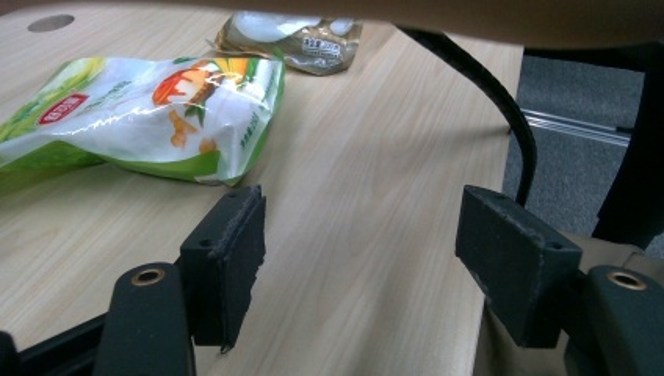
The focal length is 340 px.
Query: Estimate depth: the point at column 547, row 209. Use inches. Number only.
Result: 39.0
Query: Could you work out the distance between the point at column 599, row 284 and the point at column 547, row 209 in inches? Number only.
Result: 43.1
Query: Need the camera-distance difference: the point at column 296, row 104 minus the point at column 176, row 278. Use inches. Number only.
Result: 8.4
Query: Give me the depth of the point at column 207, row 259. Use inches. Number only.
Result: 2.7
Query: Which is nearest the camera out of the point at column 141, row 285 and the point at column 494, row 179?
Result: point at column 141, row 285
